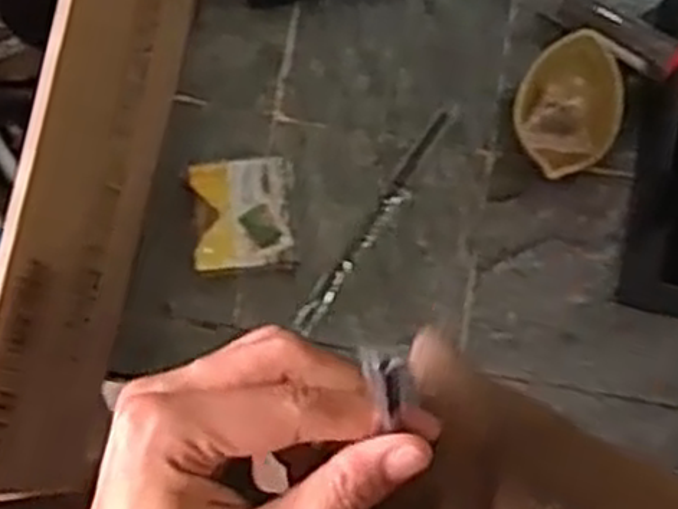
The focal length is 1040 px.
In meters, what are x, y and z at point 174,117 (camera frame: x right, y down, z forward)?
(-0.114, -0.095, 0.717)

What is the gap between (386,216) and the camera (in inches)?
27.66

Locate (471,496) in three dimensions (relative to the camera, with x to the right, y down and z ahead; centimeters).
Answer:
(4.4, 8.0, 34.4)

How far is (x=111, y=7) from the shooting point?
20.34 inches

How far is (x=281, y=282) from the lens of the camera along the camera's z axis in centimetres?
69.9

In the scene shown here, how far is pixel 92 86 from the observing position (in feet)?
1.667

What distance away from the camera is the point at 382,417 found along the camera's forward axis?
0.328 meters

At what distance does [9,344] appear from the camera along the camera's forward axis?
0.455m

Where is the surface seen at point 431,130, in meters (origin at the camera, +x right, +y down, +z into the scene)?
(0.063, -0.085, 0.715)

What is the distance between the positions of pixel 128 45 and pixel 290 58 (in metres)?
0.192

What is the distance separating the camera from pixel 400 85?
0.719 metres

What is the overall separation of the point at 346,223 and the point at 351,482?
392 millimetres

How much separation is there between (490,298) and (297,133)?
0.176m

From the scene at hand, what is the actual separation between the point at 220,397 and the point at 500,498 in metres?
0.099

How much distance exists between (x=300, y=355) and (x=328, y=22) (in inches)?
17.46

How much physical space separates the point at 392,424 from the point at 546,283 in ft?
1.289

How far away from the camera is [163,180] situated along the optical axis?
0.700 metres

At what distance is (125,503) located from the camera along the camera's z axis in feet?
1.037
